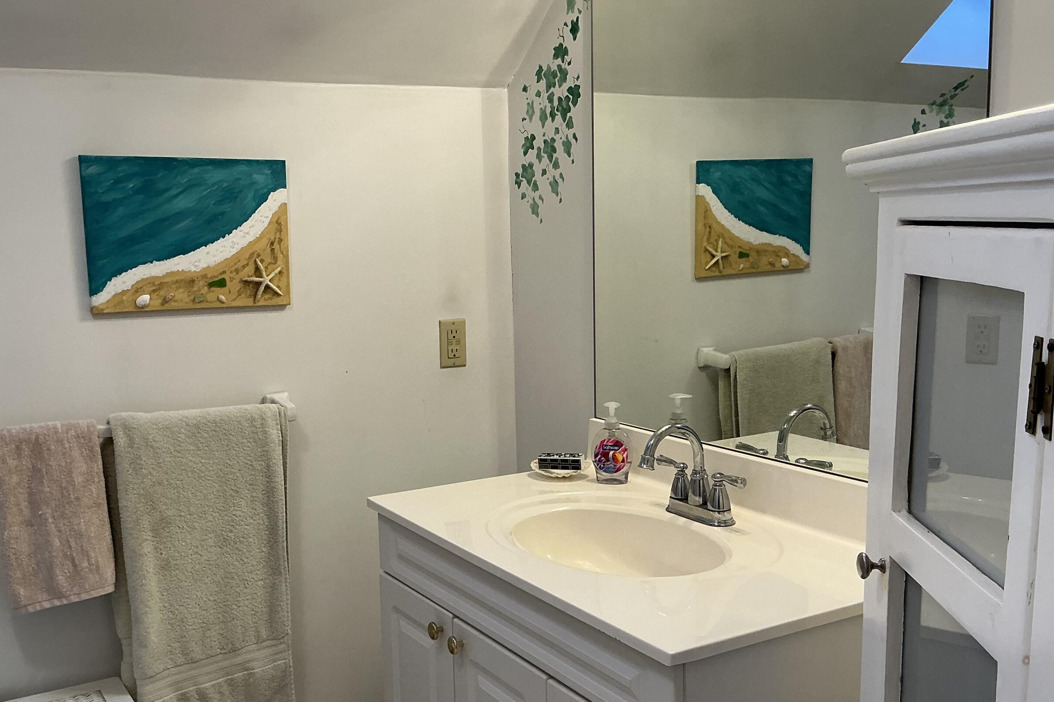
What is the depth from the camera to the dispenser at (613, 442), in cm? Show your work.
Edge pixels: (611, 401), (611, 483)
Real size parallel to the image plane ≈ 16.5 cm
Apparent size = 483 - 401 = 82 px
Focal length ≈ 1060 px
Distance from the camera = focal length * real size / apparent size = 1060 * 16.5 / 82 = 213.3 cm
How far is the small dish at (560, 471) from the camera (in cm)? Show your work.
Edge pixels: (530, 469), (582, 467)
Real size parallel to the image plane ≈ 10.8 cm
Apparent size = sqrt((582 - 530)^2 + (469 - 467)^2) = 52 px
Distance from the camera = focal length * real size / apparent size = 1060 * 10.8 / 52 = 220.2 cm
